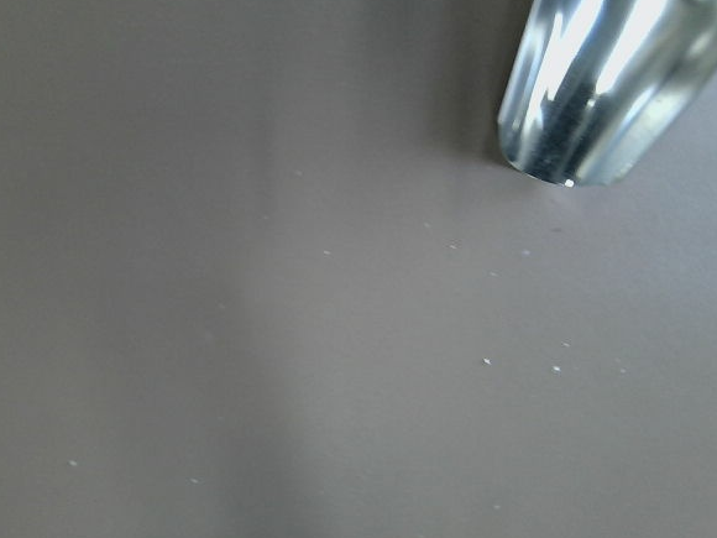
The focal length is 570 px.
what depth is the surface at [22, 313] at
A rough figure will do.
0.29 m
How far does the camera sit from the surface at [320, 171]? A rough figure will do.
0.29 m
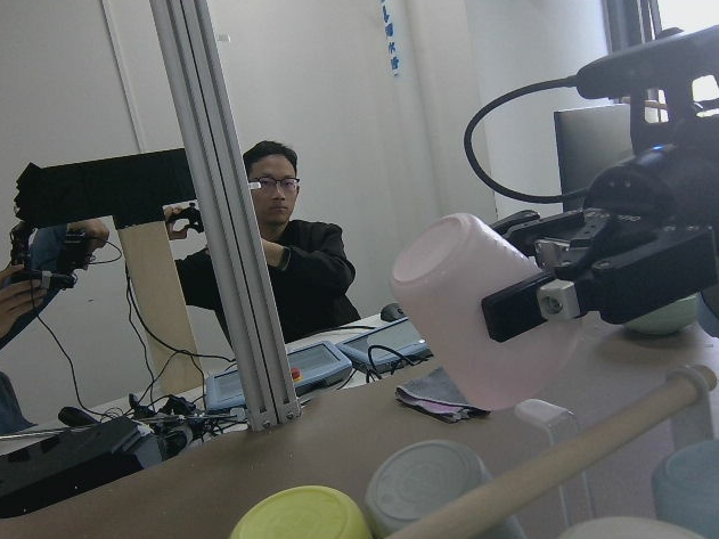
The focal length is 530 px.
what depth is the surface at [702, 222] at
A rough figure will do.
0.25 m
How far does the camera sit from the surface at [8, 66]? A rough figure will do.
2.12 m
